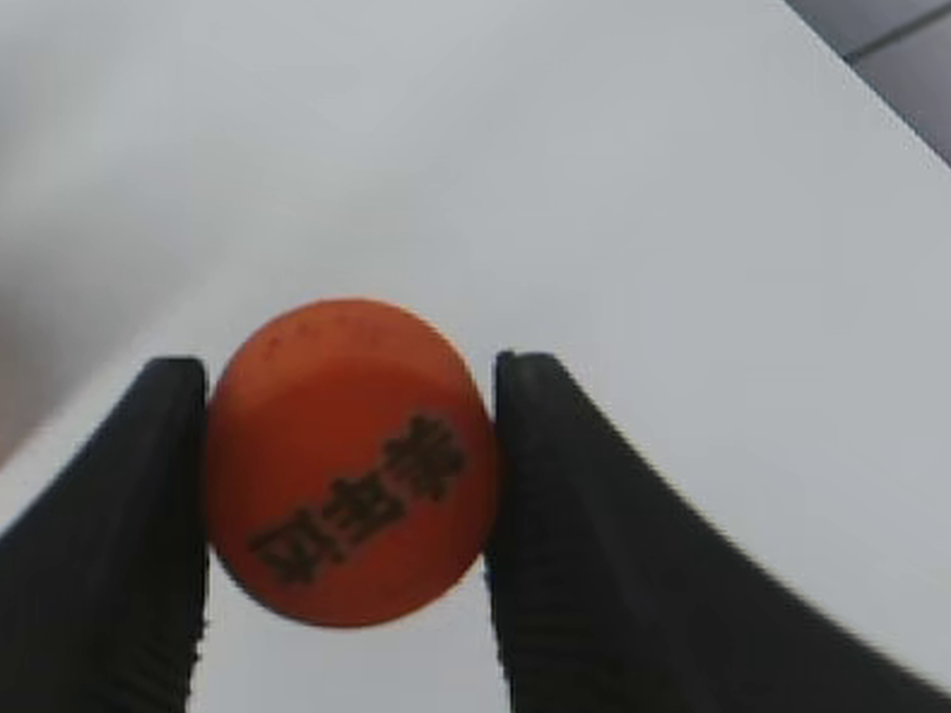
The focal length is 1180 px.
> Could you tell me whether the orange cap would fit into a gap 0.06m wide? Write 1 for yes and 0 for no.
1
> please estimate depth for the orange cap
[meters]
approx. 0.105m
